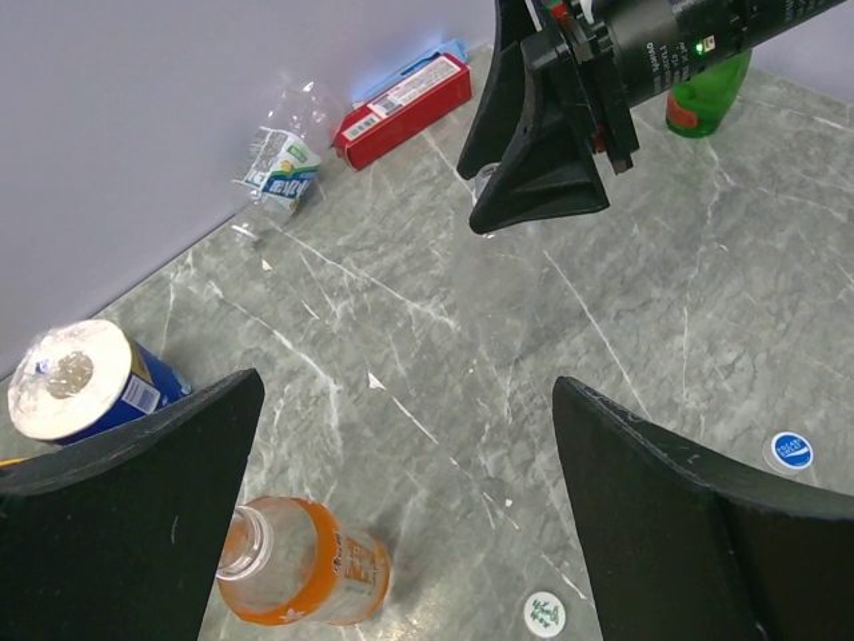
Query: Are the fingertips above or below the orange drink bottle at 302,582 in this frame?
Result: above
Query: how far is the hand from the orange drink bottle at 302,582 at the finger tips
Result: 15.2 centimeters
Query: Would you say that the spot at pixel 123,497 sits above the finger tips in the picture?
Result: no
